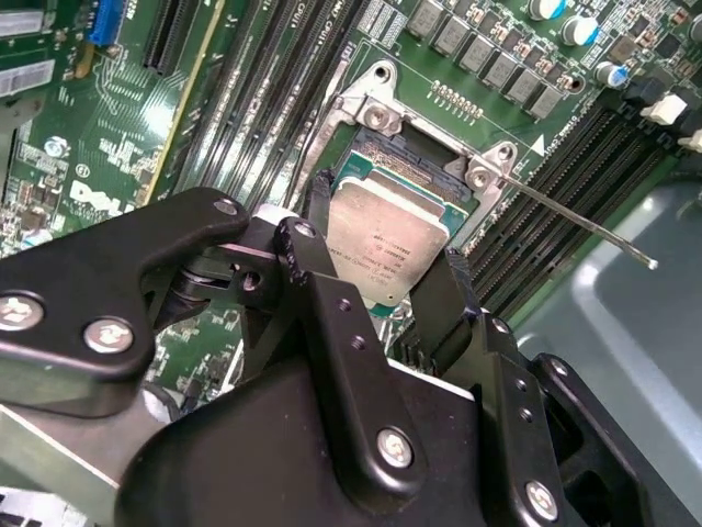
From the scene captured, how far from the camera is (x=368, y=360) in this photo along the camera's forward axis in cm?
7.6

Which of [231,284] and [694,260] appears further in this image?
[694,260]

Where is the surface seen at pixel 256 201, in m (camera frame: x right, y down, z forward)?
(-0.037, -0.024, 0.173)

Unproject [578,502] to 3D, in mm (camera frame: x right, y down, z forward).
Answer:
(49, 52, 92)

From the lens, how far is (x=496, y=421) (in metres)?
0.082

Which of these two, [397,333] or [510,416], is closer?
[510,416]

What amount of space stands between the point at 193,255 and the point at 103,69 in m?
0.100

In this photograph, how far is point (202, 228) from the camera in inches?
3.68

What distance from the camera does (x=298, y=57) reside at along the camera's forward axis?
147 mm

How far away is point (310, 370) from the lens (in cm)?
7.7

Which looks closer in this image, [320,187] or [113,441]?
[113,441]

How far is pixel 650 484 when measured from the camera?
86 millimetres

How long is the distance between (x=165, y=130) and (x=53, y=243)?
0.340ft

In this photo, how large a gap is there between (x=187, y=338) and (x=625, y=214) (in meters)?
0.208

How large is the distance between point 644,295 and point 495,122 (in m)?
0.088

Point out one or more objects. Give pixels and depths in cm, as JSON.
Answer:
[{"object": "cpu", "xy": [386, 235], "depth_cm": 14.6}]

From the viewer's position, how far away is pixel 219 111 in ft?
0.506

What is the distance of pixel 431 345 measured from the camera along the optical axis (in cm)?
13.6
